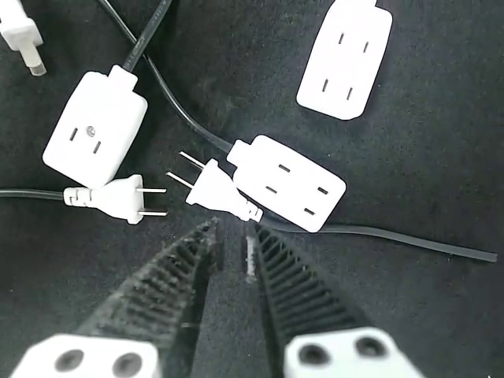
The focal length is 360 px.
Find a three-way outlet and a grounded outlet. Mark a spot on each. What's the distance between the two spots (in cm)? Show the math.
Three-way outlet: pixel (292, 183), depth ≈ 16.9 cm
Grounded outlet: pixel (94, 130), depth ≈ 16.5 cm
Offset across the image ≈ 9.4 cm
Depth offset = 16.9 − 16.5 = 0.4 cm
Distance = √(offset across the image² + depth offset²) = √(9.4² + 0.4²) = 9.4 cm
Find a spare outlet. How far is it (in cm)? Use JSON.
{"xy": [346, 58], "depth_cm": 16.0}
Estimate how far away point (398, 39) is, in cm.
17.6
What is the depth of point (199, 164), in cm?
18.3
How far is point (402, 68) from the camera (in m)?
0.178
